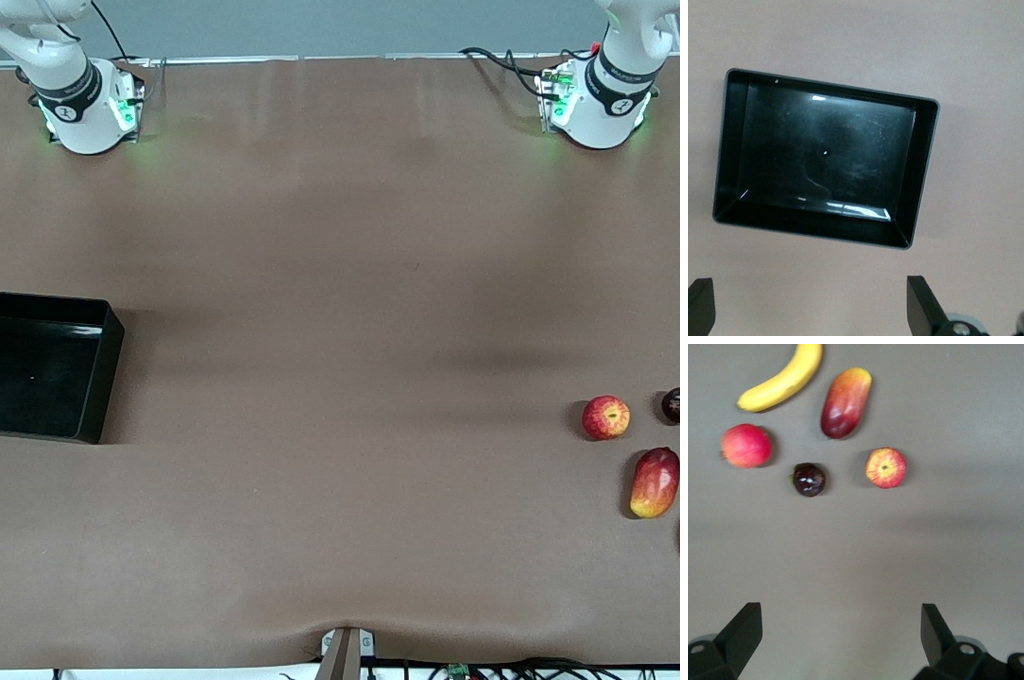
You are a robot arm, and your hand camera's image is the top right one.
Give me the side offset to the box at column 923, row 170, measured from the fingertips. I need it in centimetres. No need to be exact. Right: 16 centimetres.
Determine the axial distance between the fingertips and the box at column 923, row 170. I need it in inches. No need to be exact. 14 inches.
